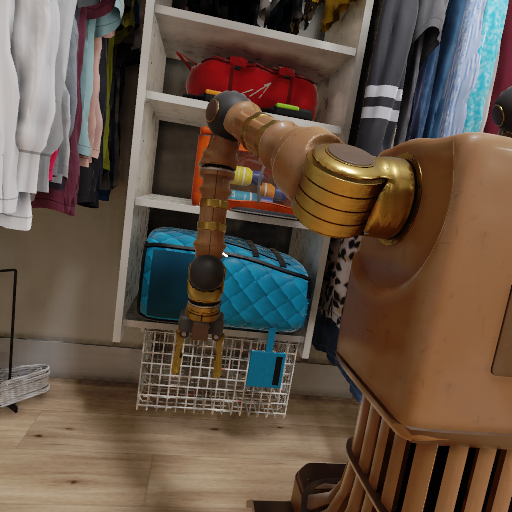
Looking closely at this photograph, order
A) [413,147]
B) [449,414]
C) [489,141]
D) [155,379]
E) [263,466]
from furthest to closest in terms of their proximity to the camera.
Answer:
[155,379], [263,466], [413,147], [449,414], [489,141]

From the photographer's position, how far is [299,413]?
1432 millimetres

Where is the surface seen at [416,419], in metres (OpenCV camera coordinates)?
(0.180, 0.183, 0.447)

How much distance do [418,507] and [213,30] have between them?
3.488ft

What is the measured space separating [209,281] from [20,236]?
91.8 centimetres

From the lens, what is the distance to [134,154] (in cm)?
98.9

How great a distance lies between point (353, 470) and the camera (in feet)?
2.083

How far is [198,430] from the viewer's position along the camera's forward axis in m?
1.244

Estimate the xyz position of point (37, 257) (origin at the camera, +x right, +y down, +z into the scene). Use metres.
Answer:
(-0.738, 0.005, 1.349)

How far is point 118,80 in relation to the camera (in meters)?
1.197

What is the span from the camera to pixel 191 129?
1343 mm

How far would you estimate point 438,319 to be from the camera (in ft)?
1.409

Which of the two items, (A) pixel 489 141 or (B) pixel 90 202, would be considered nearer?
(A) pixel 489 141

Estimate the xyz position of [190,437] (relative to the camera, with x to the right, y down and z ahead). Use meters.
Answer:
(-0.198, 0.547, 1.204)

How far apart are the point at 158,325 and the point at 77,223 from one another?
20.45 inches

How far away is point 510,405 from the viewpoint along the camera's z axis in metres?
0.459

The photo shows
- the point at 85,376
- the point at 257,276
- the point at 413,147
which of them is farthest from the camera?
the point at 85,376

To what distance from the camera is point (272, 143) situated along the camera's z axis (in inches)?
23.48

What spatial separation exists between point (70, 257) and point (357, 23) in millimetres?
1134

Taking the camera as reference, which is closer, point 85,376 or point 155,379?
point 155,379

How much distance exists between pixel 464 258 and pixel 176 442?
1.032 metres

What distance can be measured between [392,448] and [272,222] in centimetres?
66.3

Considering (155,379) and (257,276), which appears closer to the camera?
(257,276)
